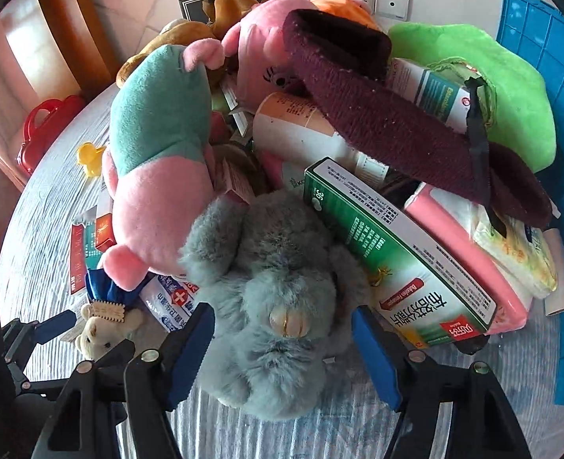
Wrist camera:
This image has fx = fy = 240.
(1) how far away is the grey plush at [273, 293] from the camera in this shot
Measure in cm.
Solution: about 11.9 cm
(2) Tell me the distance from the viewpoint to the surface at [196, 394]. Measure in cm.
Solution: about 14.8 cm
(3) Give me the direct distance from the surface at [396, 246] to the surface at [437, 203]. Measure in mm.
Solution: about 35 mm
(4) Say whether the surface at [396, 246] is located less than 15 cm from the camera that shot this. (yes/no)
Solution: yes
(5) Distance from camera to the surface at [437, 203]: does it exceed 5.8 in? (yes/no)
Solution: no
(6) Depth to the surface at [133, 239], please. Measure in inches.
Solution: about 5.1 in
